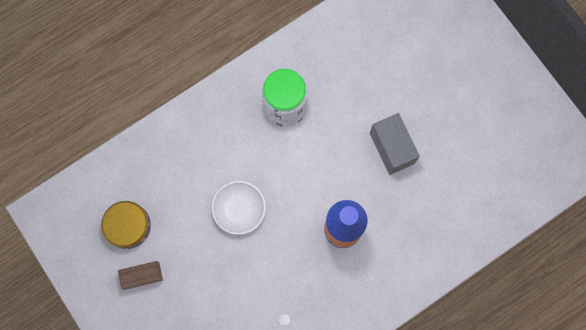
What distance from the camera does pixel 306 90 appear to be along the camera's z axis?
1.381 meters

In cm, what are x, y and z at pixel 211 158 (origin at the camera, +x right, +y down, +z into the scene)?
(-15.2, -1.2, 146.4)

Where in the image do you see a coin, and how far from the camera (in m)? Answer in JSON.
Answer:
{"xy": [284, 319], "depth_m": 1.404}

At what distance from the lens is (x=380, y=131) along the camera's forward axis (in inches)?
54.95

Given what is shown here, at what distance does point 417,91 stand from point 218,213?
0.440 m

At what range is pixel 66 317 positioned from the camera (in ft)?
7.180

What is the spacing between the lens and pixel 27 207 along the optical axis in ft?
4.760

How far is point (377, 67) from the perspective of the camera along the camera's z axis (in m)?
1.494

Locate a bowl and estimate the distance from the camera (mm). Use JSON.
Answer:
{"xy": [238, 207], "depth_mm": 1442}

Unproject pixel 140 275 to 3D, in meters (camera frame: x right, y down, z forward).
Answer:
(-0.270, 0.197, 1.390)

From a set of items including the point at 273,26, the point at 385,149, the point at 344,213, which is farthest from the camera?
the point at 273,26

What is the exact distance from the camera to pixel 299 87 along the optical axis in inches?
53.67

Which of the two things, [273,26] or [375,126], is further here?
[273,26]

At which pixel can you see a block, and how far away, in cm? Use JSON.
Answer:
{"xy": [140, 275], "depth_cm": 139.0}

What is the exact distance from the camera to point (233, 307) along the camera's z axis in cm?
141.1

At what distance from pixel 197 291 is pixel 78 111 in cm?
107.0

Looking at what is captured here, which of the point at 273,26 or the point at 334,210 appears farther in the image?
the point at 273,26

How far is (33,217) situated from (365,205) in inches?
24.21

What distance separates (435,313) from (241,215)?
0.943 m

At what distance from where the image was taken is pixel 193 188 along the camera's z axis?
1.454 meters
